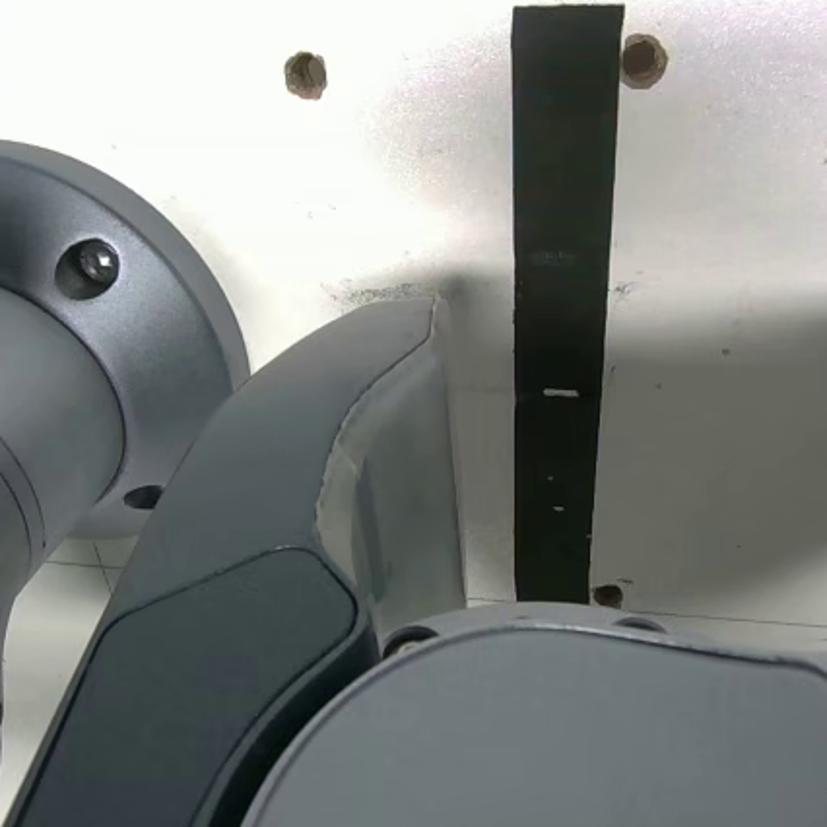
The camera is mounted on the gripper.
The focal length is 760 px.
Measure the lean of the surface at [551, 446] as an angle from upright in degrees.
90
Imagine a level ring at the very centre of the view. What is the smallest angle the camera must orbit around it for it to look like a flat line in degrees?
56
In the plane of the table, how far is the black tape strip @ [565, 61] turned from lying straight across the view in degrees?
86
